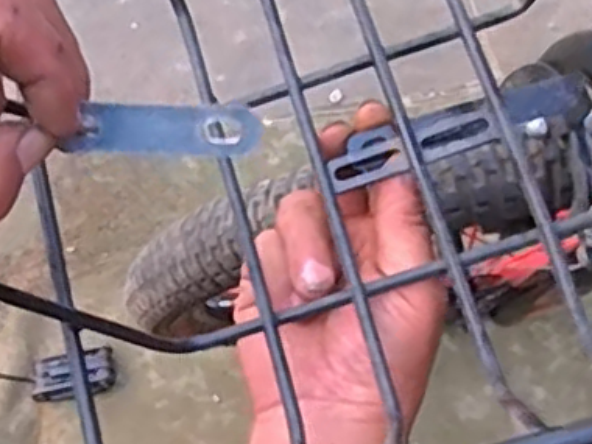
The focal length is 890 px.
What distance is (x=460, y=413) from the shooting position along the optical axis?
90.0 cm

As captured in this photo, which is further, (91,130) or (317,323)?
(317,323)

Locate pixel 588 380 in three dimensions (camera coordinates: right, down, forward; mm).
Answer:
(295, 161, 912)

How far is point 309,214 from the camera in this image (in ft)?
1.263

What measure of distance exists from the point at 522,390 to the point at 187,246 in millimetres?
488

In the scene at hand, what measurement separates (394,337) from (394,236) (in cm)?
4.2

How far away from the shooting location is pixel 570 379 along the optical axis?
0.906 meters

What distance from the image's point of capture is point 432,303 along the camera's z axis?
35.9 centimetres

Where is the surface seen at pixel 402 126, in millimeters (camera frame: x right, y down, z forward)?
(43, -39, 366)

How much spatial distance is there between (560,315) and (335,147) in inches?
24.51

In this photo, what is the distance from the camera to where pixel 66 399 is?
35.59 inches

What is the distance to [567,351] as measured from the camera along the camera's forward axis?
35.94 inches

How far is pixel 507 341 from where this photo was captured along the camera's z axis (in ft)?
2.998

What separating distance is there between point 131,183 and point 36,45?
0.870 metres

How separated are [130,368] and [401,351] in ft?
2.041

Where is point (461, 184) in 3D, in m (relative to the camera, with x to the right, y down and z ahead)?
(0.085, -0.019, 0.464)

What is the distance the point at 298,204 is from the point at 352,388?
0.084m

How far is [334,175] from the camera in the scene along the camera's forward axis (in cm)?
36.9

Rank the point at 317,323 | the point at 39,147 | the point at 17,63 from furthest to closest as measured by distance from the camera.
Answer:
the point at 317,323, the point at 39,147, the point at 17,63

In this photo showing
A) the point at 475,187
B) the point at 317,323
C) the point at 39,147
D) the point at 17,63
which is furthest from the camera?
the point at 475,187

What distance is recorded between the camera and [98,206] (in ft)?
3.517

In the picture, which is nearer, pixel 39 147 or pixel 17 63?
pixel 17 63
